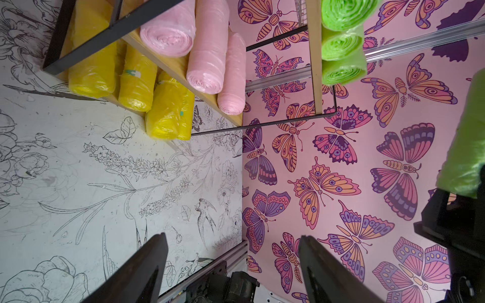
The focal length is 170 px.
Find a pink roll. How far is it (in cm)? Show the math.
Location: (167, 34)
Edges: (140, 29), (195, 28)
Apparent size = sqrt((195 - 140)^2 + (29 - 28)^2) = 55 px
True size ≈ 5.4 cm
Depth = focal length * true size / apparent size = 170 * 5.4 / 55 = 16.7 cm
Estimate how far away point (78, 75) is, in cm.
23.3
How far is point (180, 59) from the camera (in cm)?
23.5
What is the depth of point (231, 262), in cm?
64.7
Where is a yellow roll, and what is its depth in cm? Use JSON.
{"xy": [139, 76], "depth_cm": 30.9}
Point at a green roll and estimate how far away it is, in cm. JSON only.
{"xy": [344, 71], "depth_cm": 24.8}
